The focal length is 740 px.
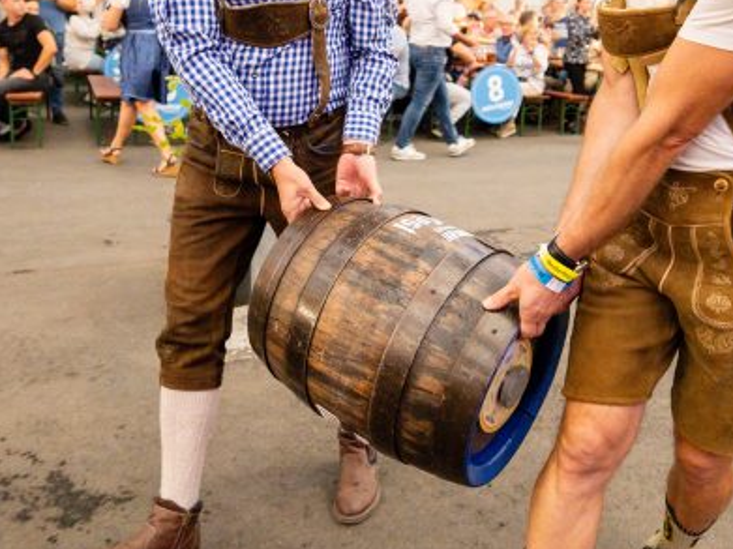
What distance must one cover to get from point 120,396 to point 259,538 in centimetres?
102

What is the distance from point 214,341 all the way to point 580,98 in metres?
8.76

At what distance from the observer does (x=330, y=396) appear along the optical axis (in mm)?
1635

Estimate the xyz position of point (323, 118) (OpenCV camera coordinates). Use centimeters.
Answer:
(-12, -45, 209)

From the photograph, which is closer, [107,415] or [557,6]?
[107,415]

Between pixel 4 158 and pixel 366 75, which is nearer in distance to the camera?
pixel 366 75

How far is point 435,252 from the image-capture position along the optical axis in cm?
157

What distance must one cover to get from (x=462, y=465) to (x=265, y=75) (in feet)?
3.70

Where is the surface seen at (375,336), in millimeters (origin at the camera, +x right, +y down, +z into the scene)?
(26, 118, 1540)

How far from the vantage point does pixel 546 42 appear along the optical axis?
428 inches

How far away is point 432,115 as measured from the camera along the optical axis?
9.40 metres

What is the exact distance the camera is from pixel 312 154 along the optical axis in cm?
210

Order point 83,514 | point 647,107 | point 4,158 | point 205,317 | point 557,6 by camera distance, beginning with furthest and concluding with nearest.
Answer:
1. point 557,6
2. point 4,158
3. point 83,514
4. point 205,317
5. point 647,107

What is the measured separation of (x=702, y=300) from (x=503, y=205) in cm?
454

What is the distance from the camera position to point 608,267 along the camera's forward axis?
62.5 inches

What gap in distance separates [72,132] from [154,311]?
18.4 ft

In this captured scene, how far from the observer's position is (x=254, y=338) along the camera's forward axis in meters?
1.77

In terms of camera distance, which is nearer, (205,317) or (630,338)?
(630,338)

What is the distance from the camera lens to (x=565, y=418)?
64.0 inches

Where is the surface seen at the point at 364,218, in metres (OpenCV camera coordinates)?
(0.00, -0.14, 1.71)

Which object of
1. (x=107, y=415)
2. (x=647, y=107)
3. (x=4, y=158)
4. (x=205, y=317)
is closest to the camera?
(x=647, y=107)

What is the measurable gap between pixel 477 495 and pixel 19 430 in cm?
163

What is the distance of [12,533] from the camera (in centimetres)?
234
